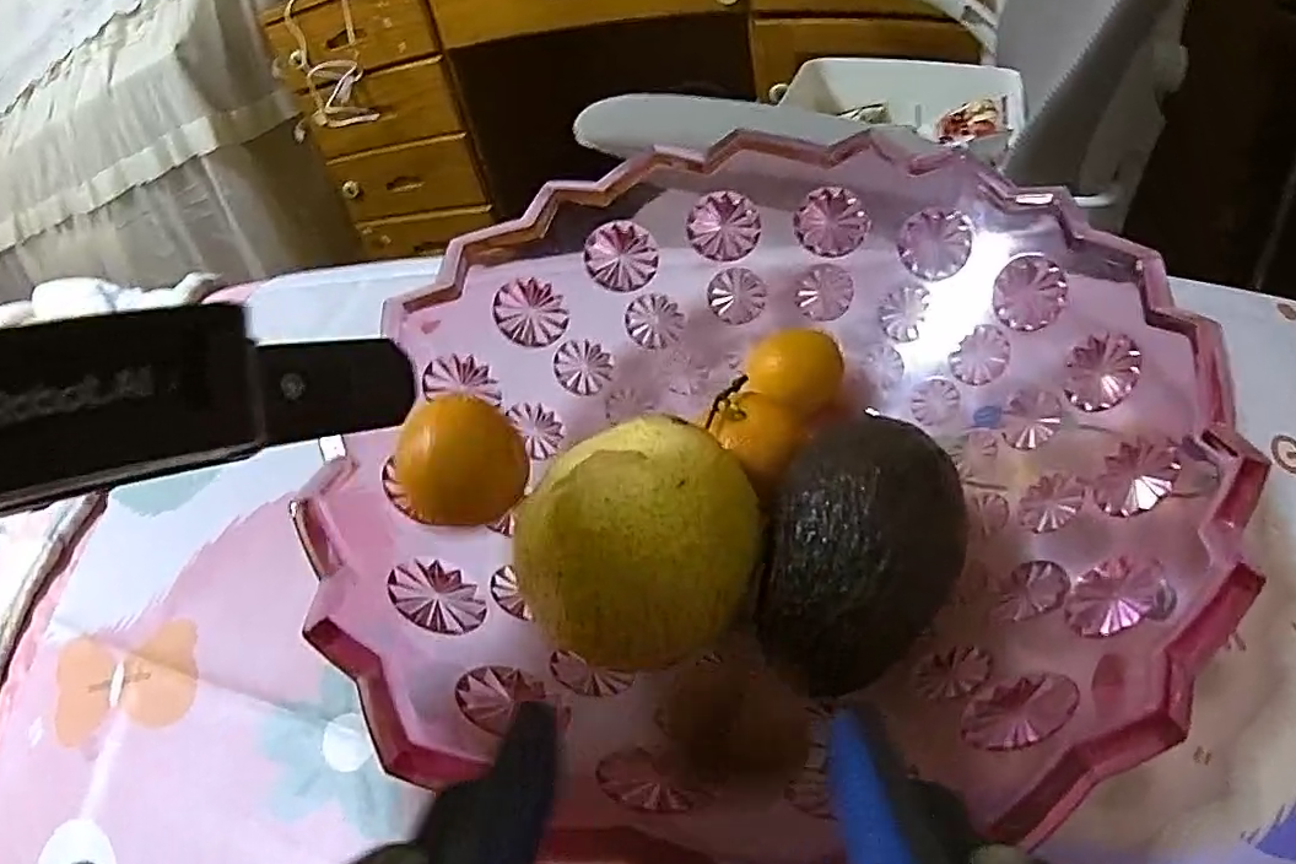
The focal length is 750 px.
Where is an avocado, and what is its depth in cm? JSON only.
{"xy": [858, 562], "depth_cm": 17.7}
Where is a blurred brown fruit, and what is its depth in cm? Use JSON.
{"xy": [735, 724], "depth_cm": 18.2}
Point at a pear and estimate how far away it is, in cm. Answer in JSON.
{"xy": [637, 538], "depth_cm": 17.1}
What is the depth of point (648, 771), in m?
0.157
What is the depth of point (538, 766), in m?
0.103
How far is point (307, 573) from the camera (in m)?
0.266
